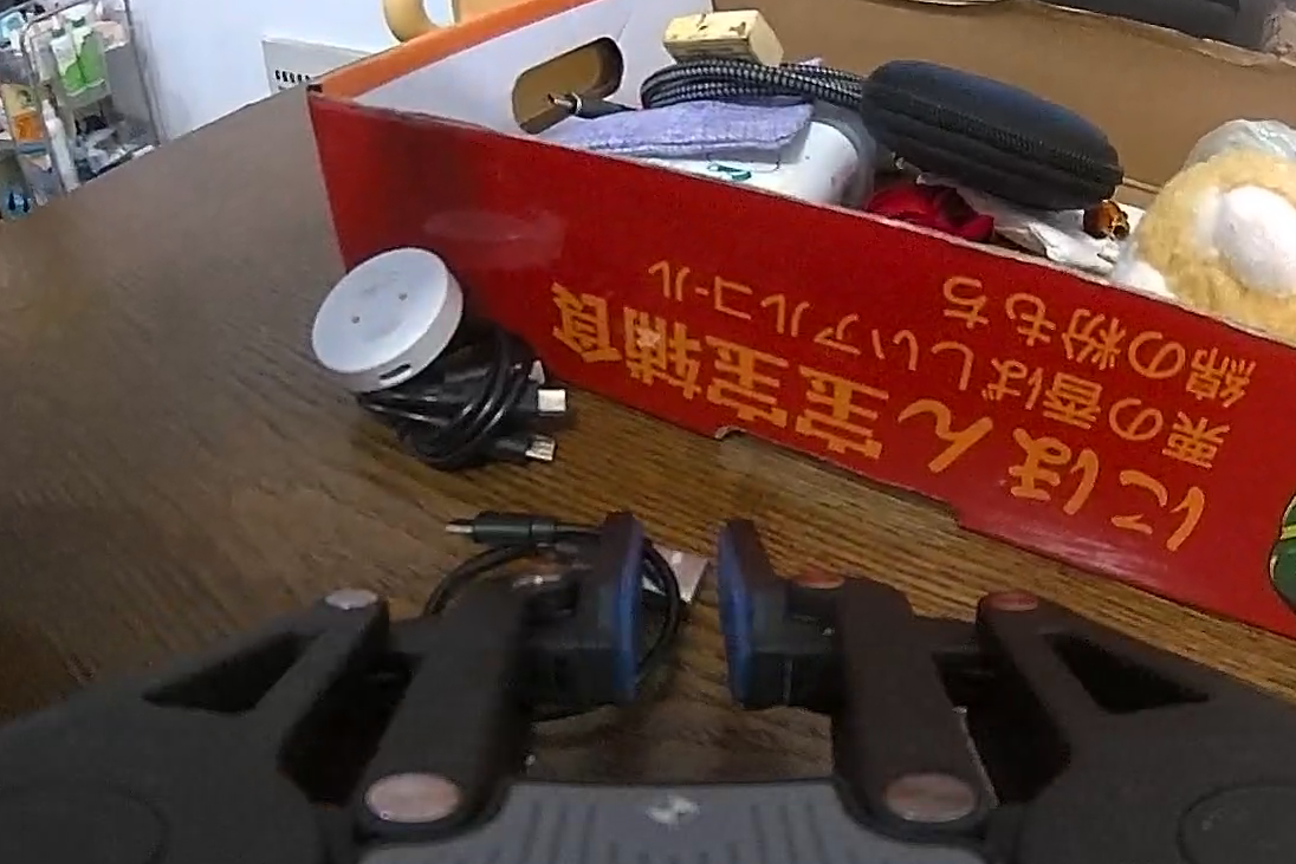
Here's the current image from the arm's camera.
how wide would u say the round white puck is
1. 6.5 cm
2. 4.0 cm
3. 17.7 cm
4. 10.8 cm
2.

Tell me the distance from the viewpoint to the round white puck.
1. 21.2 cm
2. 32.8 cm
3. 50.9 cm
1.

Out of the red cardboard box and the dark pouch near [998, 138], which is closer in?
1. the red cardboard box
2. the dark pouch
1.

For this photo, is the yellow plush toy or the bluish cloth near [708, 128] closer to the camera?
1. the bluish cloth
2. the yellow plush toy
2.

